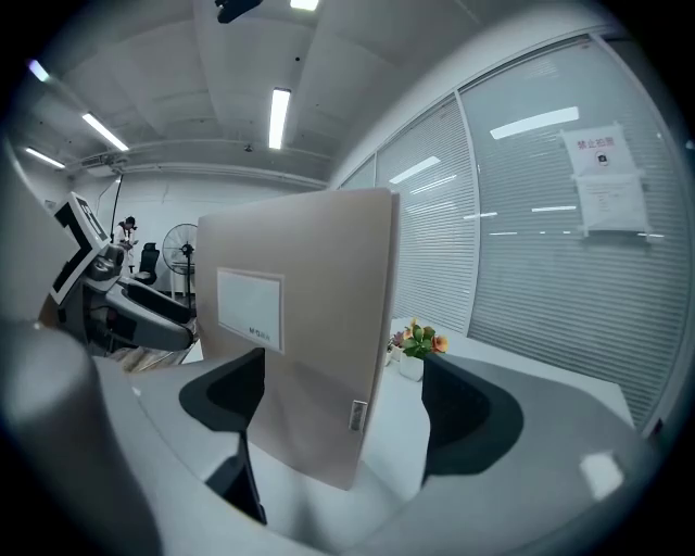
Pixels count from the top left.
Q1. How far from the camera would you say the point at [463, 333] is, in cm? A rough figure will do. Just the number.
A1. 76

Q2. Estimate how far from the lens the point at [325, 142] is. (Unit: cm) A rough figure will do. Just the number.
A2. 282

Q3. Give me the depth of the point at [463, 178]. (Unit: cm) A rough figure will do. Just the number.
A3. 78

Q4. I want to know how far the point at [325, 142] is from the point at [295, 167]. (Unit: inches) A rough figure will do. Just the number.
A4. 35

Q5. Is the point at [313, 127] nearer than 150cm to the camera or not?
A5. No.

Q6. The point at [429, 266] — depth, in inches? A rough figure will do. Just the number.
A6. 40

